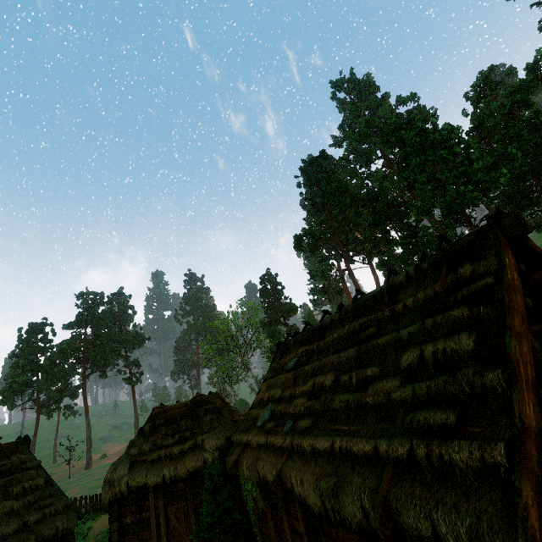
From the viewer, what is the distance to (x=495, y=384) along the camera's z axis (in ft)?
13.4

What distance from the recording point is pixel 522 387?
3.85m

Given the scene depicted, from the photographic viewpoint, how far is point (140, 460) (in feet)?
44.0

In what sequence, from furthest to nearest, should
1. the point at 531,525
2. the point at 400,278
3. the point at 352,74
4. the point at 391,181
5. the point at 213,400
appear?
1. the point at 352,74
2. the point at 391,181
3. the point at 213,400
4. the point at 400,278
5. the point at 531,525

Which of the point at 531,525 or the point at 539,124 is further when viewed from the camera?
the point at 539,124

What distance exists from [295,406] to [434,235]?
2963 centimetres

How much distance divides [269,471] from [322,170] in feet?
136

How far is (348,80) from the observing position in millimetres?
60094

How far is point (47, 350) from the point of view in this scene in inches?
2221

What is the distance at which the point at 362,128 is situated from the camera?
47.8m

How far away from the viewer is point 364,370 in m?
7.06

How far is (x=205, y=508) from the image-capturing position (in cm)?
1019

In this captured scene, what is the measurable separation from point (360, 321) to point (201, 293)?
73.9 m

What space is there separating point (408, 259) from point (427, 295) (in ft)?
91.9

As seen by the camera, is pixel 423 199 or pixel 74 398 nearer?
pixel 423 199

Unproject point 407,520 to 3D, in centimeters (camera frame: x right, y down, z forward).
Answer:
(205, 375, 407)

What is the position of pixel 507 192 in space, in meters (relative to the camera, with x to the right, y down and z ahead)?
(22.86, -7.57, 26.17)

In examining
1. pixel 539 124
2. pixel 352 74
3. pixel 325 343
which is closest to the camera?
pixel 325 343

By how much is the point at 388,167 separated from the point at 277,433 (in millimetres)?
53081

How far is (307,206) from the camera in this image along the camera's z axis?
62844 millimetres

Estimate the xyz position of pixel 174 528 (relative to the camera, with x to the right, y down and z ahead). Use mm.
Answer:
(-4423, 11865, 12469)

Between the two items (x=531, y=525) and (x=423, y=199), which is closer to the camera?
(x=531, y=525)

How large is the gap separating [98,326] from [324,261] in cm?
5136
